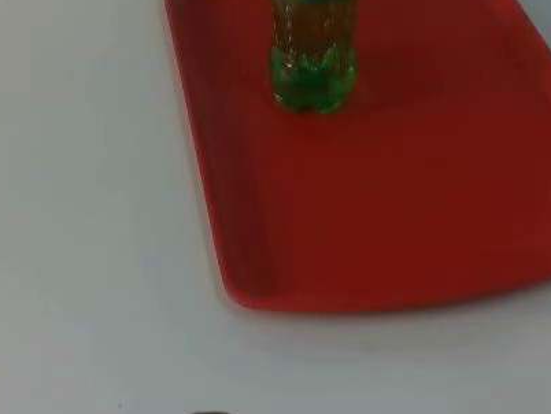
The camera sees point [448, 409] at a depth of 0.43 meters.
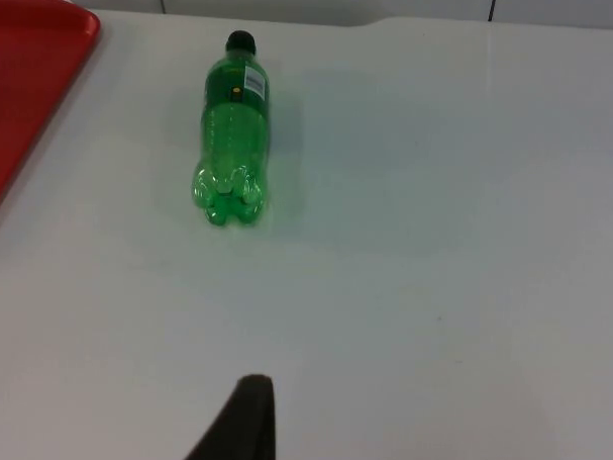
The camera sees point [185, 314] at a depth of 0.46 meters.
